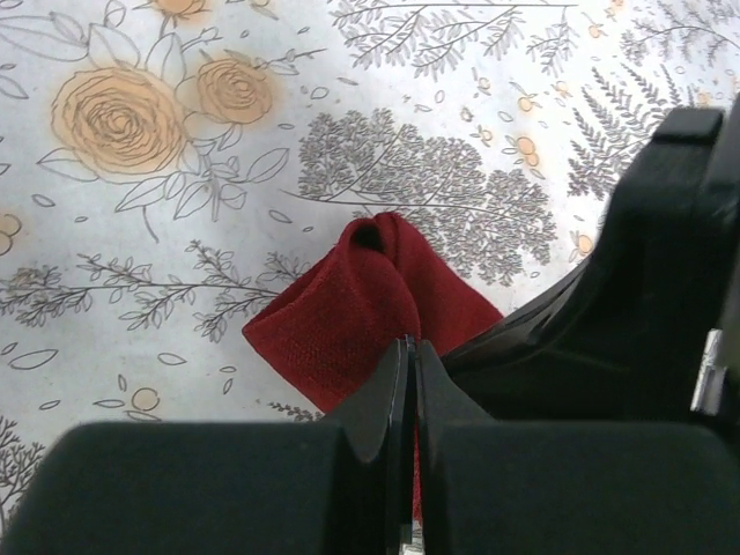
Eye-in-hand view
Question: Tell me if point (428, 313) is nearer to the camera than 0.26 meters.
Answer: Yes

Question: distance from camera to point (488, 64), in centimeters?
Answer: I'd estimate 25 centimeters.

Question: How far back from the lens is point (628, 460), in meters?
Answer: It's about 0.03 meters away.

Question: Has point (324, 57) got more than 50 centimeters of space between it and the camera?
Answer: No

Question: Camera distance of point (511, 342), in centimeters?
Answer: 12 centimeters, roughly.

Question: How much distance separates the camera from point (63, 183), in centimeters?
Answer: Maybe 16 centimeters.

